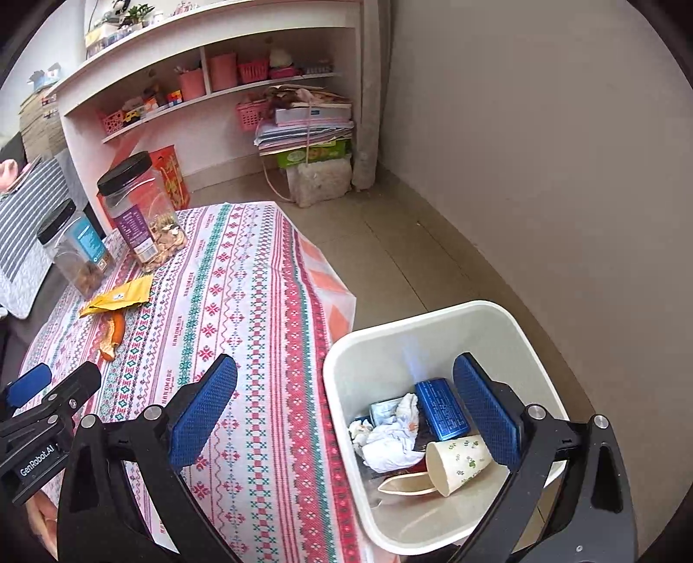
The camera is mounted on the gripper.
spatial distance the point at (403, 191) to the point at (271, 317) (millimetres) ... 740
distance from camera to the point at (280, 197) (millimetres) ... 954
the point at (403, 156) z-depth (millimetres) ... 818
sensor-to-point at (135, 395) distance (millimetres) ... 207
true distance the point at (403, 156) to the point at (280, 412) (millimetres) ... 850
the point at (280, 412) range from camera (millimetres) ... 209
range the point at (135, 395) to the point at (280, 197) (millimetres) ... 872
